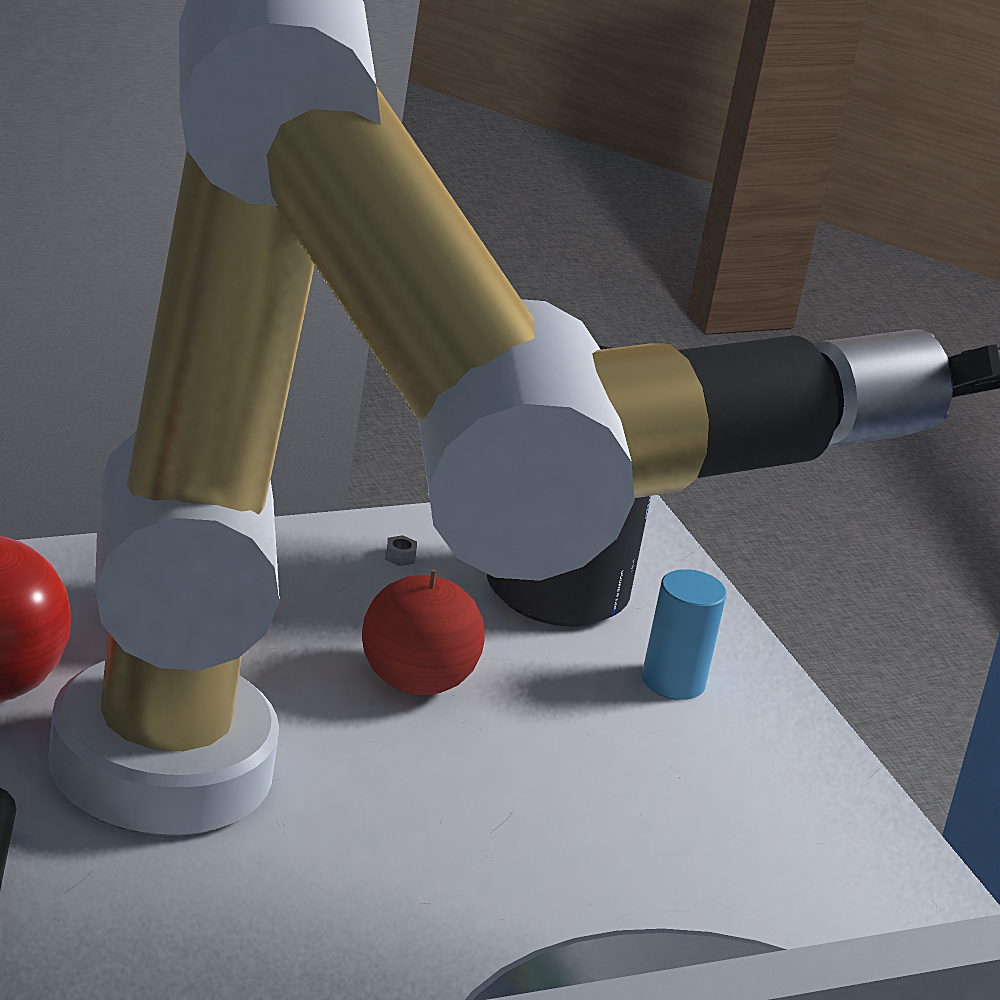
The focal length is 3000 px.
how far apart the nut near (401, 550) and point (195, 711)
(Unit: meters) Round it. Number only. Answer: 0.3
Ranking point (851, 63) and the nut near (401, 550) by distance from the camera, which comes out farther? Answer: point (851, 63)
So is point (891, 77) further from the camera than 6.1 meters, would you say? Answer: no
